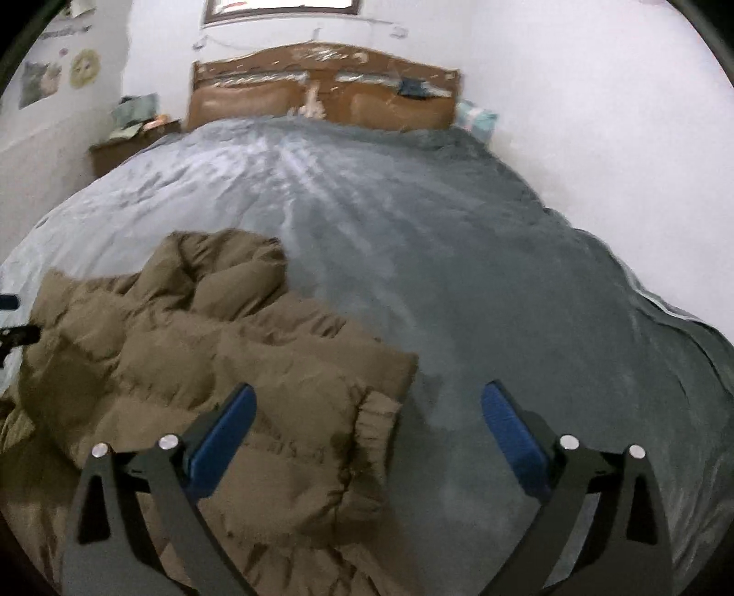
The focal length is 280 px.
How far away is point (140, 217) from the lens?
0.455m

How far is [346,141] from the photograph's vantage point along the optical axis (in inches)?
43.59

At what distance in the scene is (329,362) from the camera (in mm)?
211

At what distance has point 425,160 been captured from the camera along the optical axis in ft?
3.338

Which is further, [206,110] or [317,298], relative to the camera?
[206,110]

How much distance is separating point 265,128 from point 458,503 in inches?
58.73

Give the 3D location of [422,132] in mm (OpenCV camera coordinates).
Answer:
(301, -949, 1350)

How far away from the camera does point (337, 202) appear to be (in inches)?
22.78

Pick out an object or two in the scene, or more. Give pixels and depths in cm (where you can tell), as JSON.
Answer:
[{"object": "brown wooden headboard", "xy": [321, 87], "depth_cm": 132.3}, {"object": "sleeve cuff", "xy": [367, 427], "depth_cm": 17.3}, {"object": "nightstand", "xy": [133, 142]}]

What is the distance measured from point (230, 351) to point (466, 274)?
14.34 inches

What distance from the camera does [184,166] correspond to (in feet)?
2.439

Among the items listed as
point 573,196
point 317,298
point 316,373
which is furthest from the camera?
point 573,196

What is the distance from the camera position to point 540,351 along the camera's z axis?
32.7cm

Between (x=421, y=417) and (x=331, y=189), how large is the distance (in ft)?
1.866

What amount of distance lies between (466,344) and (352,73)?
70.10 inches

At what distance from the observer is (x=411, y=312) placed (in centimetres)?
35.1

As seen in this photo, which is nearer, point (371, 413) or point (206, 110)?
point (371, 413)

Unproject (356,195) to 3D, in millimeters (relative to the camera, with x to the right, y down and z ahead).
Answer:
(-28, -249, 624)
